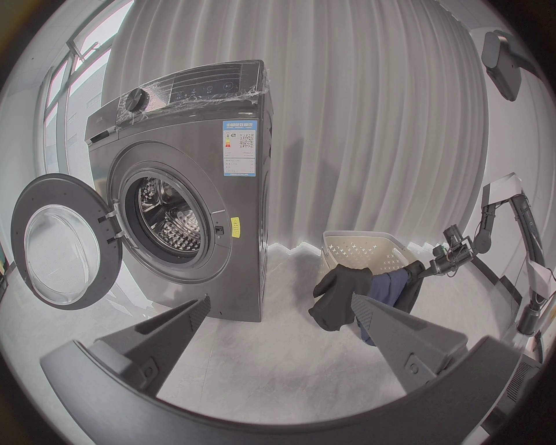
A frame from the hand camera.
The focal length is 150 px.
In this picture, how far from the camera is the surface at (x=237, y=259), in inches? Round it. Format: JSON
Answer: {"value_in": 15}
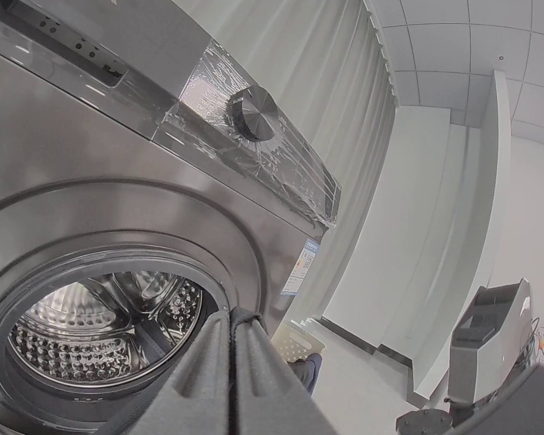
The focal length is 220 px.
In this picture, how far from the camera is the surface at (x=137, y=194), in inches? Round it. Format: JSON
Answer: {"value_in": 7}
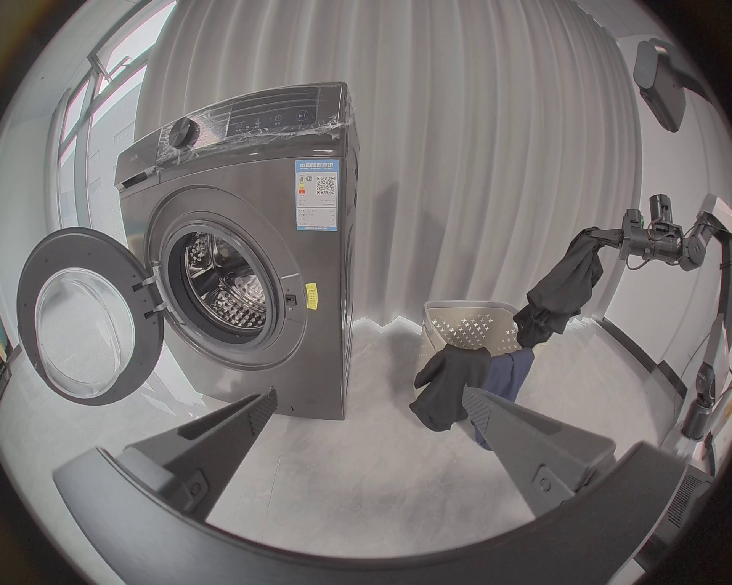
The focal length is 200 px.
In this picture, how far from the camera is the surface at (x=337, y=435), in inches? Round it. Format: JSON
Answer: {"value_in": 21}
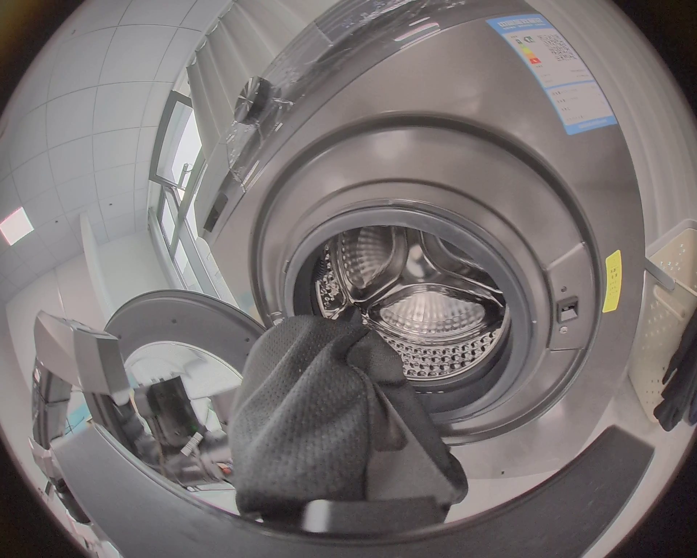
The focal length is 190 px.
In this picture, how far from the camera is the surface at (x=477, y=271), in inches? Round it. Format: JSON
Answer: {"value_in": 15}
